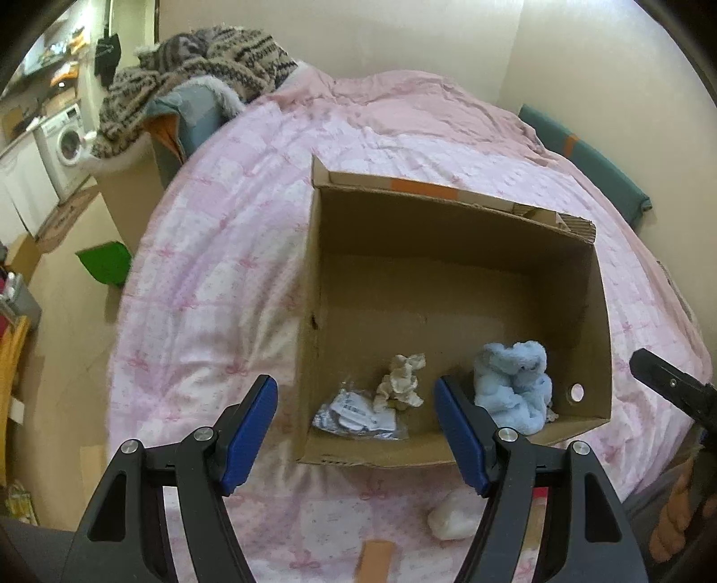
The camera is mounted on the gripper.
Operator: Pixel (308, 479) and pixel (425, 101): how much farther off is the second one?
Options: 666 cm | 83 cm | 166 cm | 332 cm
Robot: 83 cm
Operator: In this picture, how far from the camera is pixel (183, 115)?
Options: 129 cm | 79 cm | 30 cm | 48 cm
Robot: 30 cm
Operator: How far into the scene is pixel (128, 359), counting from the camera?
Options: 16 cm | 8 cm | 22 cm | 11 cm
Robot: 22 cm
Operator: Distance from camera to pixel (496, 186) minus distance to pixel (232, 118): what is it?
Options: 15 cm | 9 cm
Robot: 9 cm
Operator: How far is pixel (128, 359) to pixel (299, 106)?
Options: 44 cm | 88 cm | 22 cm | 11 cm
Robot: 88 cm
